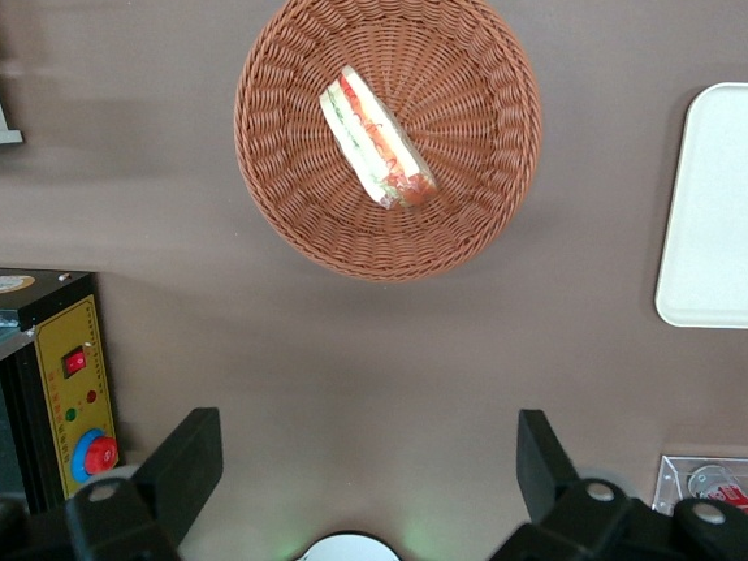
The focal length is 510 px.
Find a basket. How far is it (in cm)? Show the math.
Position in the image: (284, 202)
Opposite edges: (277, 13), (498, 234)
Apparent size = √((498 - 277)² + (234 - 13)²) = 313 px
Real size ≈ 29.0 cm
Depth = focal length × real size / apparent size = 510 × 29.0 / 313 = 47.3 cm
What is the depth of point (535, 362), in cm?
60.3
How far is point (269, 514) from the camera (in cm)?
68.2
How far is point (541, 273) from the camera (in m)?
0.571
